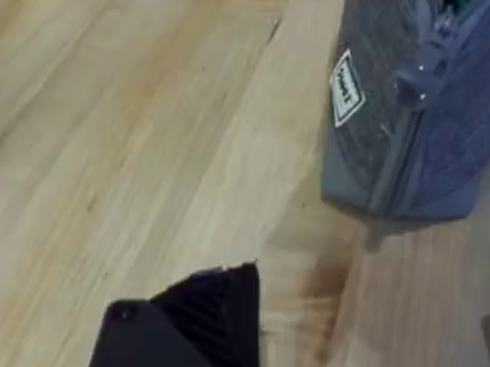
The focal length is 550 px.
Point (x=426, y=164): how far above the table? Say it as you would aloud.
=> two inches
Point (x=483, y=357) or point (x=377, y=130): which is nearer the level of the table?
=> point (x=483, y=357)
